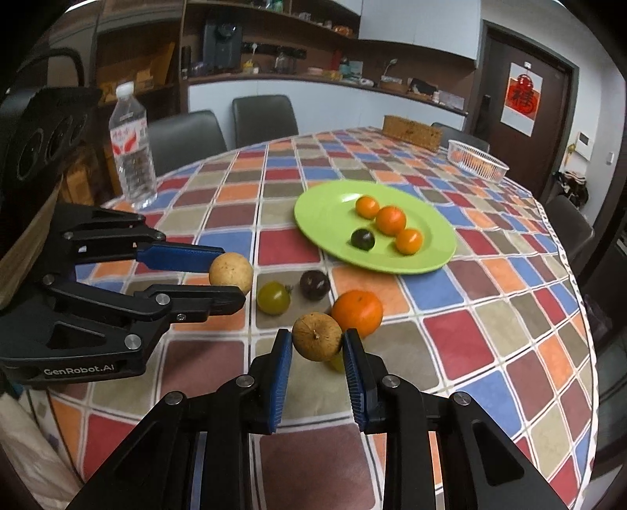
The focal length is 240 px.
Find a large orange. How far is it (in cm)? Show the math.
Position in the image: (356, 308)
Endpoints: (344, 293), (373, 332)
Apparent span = √((373 - 344)² + (332 - 293)²) = 49 px
Physical span ≈ 3.7 cm
Distance from the camera = focal length × physical span / apparent span = 240 × 3.7 / 49 = 18.1 cm
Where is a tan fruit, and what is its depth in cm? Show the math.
Position in the image: (316, 333)
Endpoints: (317, 312), (317, 361)
Apparent span = 361 - 312 = 49 px
Physical span ≈ 2.6 cm
Distance from the camera = focal length × physical span / apparent span = 240 × 2.6 / 49 = 12.7 cm
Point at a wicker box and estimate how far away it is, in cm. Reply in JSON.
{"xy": [399, 128], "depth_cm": 83.4}
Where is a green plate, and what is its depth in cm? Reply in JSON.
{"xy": [325, 215], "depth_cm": 31.4}
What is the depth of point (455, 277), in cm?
25.7
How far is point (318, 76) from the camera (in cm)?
141.0
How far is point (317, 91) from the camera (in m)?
1.256
